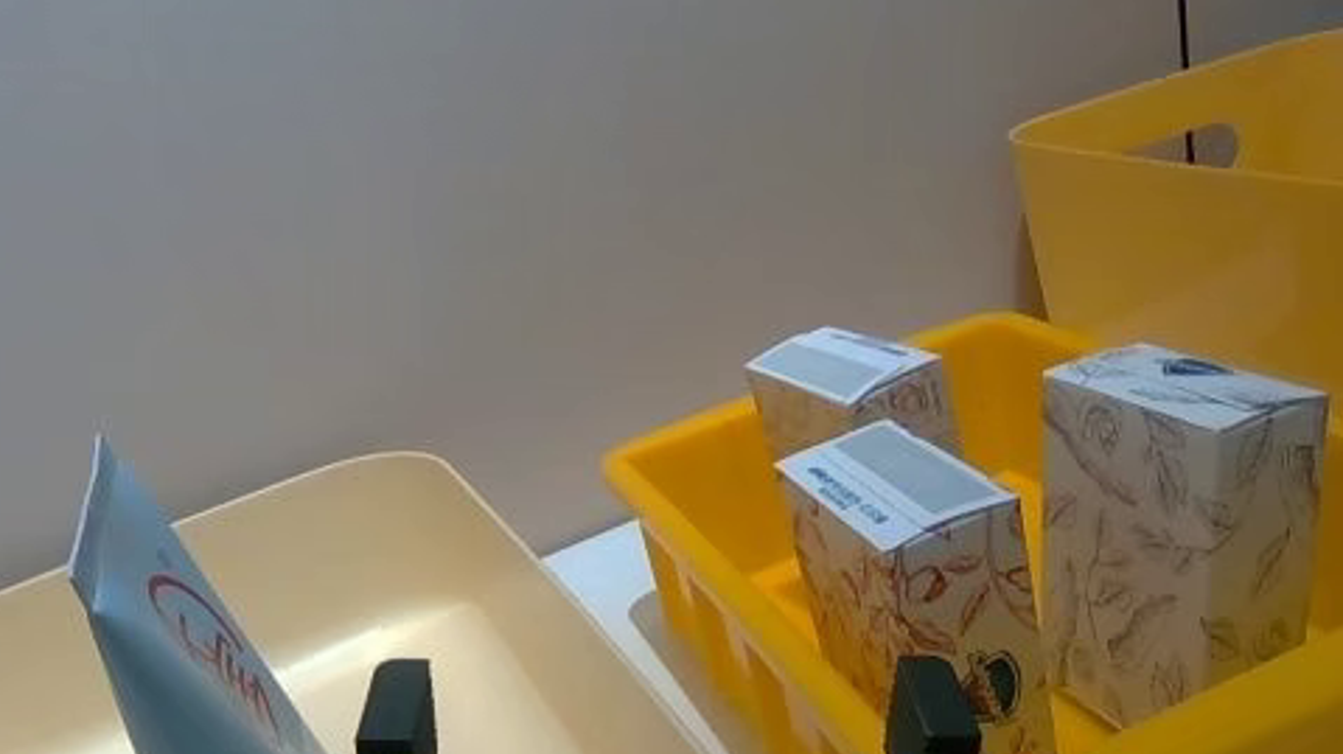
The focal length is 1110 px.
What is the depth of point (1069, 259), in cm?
50.7
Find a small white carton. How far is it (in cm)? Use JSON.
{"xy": [1178, 455], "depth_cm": 26.2}
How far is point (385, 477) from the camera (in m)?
0.455
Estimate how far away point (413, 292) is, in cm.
46.0
